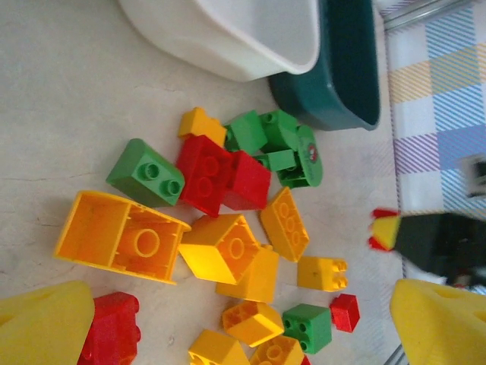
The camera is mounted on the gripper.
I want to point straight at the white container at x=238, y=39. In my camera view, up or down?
Up.
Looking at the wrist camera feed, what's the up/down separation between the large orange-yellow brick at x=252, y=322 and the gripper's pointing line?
0.113 m down.
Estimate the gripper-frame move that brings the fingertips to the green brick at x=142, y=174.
0.051 m left, 0.008 m up, 0.075 m forward.
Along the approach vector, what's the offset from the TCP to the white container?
0.123 m.
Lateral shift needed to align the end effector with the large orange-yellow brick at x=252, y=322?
0.009 m right.
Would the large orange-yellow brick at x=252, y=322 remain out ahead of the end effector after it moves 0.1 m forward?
No.
